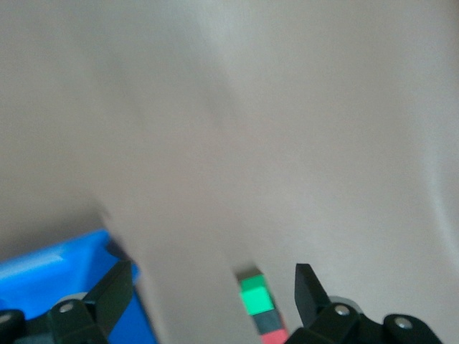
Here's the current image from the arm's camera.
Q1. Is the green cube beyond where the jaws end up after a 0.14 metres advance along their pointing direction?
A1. Yes

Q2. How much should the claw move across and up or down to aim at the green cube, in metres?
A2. right 0.042; down 0.117

